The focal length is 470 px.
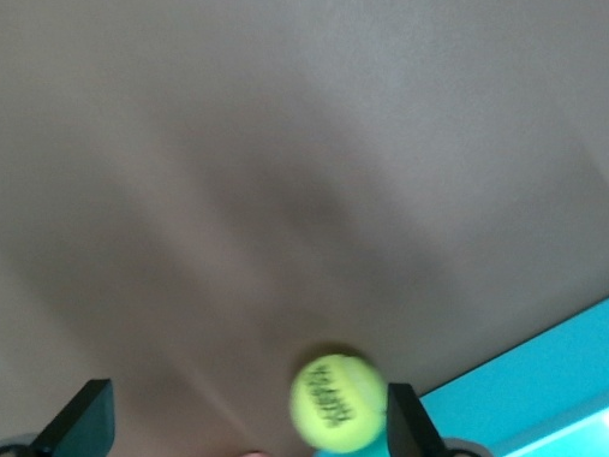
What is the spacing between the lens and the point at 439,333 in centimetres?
36.1

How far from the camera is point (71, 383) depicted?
399mm

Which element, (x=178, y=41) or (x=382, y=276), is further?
(x=382, y=276)

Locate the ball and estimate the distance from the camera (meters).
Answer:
(339, 401), 0.338 meters

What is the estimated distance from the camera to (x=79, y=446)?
0.123m

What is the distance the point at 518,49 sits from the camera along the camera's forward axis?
0.301 meters

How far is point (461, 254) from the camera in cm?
34.2

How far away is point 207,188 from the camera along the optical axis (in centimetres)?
34.1

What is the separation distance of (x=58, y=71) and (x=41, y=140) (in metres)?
0.053

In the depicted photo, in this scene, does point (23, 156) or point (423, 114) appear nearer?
point (423, 114)

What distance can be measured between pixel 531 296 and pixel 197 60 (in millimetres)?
293

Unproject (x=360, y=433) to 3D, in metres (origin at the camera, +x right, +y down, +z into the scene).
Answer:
(0.041, 0.149, 0.339)

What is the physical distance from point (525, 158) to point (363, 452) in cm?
24.3

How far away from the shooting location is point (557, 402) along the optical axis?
0.932 ft

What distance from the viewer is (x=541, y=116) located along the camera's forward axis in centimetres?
31.1

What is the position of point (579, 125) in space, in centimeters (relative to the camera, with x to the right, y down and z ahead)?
(18.1, -6.8, 31.1)

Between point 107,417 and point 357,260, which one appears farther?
point 357,260

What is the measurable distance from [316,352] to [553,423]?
0.168 m
